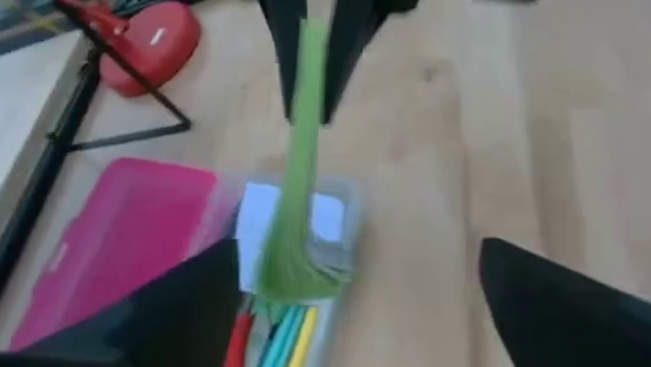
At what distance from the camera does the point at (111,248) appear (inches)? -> That's 16.3 inches.
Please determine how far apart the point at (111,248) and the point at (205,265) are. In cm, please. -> Just about 37.2 centimeters.
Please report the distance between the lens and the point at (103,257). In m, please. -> I'd estimate 0.410 meters.
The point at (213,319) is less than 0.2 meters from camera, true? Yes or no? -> Yes
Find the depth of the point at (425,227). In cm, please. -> I'd say 31.8 centimeters.
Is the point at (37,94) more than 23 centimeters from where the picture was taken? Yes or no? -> Yes
